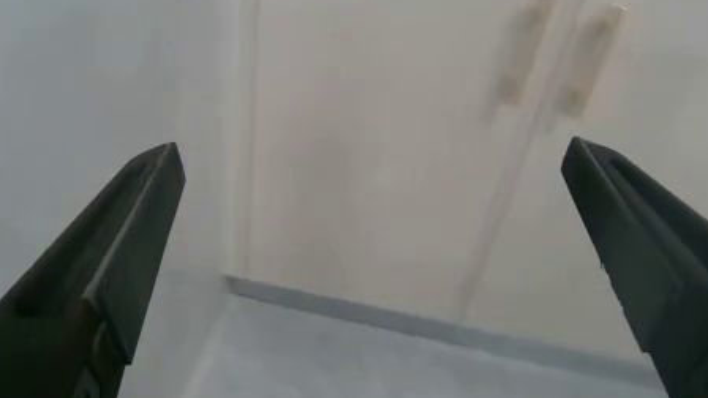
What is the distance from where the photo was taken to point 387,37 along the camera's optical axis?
67.3 centimetres

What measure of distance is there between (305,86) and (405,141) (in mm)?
166

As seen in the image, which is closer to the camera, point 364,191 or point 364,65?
point 364,65

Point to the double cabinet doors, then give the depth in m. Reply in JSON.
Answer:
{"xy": [553, 48], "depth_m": 0.655}

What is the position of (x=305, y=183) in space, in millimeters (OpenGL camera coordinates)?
(-79, 25, -824)

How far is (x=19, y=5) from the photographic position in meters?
0.36

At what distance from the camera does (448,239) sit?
0.85 metres

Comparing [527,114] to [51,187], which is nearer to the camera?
[51,187]

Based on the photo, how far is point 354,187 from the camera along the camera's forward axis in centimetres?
81.7

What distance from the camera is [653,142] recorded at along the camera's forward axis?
0.71 meters

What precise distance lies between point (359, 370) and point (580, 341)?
40.8 centimetres

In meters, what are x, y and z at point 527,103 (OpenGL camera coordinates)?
(0.234, 0.131, -0.701)

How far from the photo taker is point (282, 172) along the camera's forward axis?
0.82 m

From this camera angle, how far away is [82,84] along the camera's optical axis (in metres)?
0.47

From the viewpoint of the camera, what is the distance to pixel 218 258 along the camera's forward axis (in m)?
0.94

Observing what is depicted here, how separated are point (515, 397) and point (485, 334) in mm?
127

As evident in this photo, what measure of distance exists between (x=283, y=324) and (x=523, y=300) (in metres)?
0.46

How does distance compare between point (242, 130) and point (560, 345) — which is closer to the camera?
point (242, 130)
